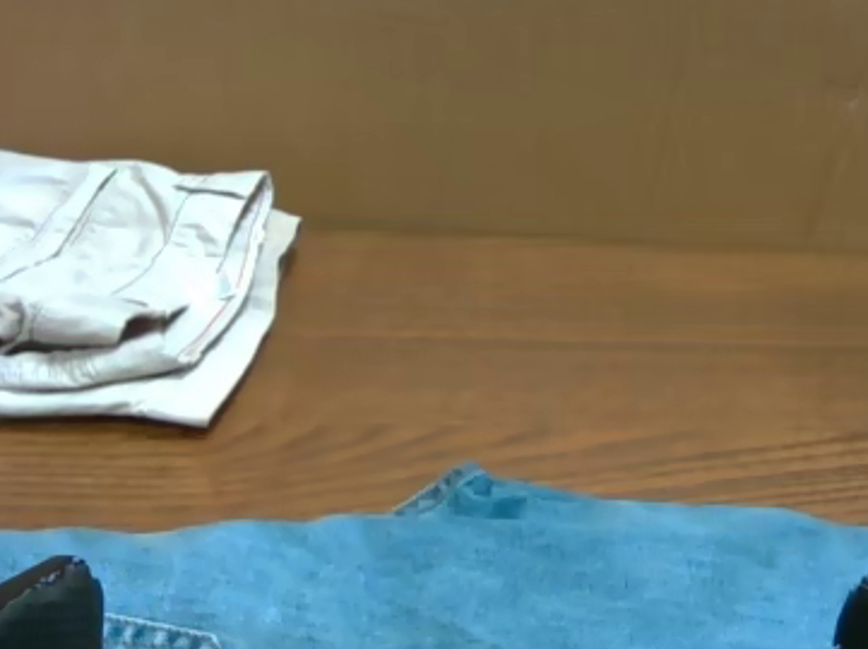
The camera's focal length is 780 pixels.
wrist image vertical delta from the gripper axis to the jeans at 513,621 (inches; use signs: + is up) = -6.4
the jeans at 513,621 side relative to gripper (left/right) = right
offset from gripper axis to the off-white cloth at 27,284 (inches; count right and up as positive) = (-9.5, -3.6)
